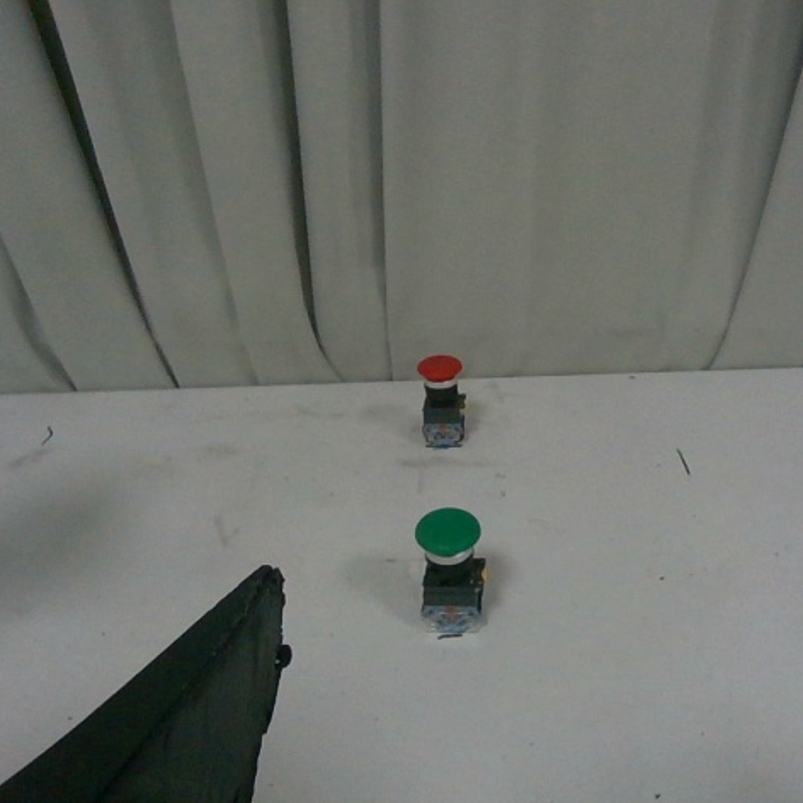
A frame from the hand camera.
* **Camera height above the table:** 33.5 cm.
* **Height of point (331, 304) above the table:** 9.6 cm.
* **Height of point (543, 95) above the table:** 27.6 cm.
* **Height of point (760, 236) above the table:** 15.4 cm.
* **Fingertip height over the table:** 26.4 cm.
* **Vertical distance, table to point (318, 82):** 29.1 cm.
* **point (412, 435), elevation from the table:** 0.0 cm.
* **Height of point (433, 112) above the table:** 26.6 cm.
